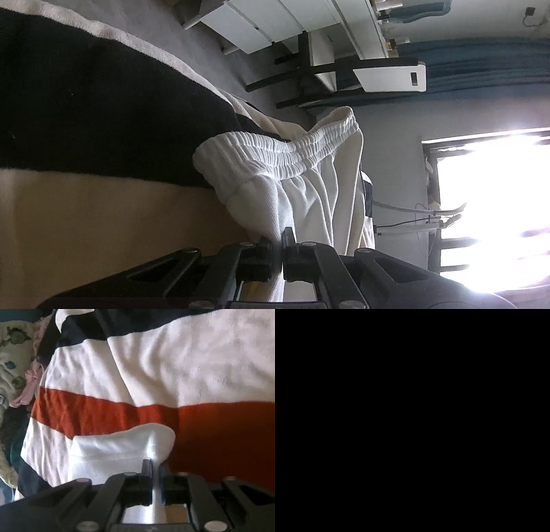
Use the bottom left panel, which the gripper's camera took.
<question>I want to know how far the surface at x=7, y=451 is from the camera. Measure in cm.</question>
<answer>The surface at x=7, y=451 is at a depth of 107.6 centimeters.</answer>
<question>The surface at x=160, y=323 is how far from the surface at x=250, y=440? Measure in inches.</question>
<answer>distance from the surface at x=250, y=440 to the surface at x=160, y=323 is roughly 7.8 inches</answer>
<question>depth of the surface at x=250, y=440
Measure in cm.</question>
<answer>The range from the camera to the surface at x=250, y=440 is 15.5 centimeters.</answer>
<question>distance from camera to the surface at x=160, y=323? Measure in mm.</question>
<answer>Relative to the camera, the surface at x=160, y=323 sits at a depth of 273 millimeters.</answer>
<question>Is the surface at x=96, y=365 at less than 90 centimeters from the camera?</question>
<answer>Yes.</answer>
